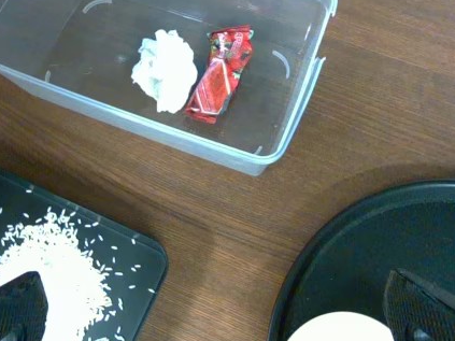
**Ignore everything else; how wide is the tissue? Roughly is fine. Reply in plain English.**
About 7 cm across.

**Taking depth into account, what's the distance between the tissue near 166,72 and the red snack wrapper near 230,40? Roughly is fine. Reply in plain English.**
They're about 8 cm apart.

